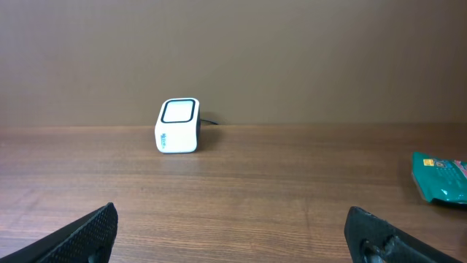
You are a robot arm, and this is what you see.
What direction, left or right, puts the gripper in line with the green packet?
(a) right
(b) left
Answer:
a
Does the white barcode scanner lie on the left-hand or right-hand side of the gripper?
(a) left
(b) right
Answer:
a
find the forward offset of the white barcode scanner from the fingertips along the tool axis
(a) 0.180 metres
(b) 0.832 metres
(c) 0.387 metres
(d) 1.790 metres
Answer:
c
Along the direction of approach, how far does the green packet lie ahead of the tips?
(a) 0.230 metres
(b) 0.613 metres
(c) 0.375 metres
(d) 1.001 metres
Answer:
a
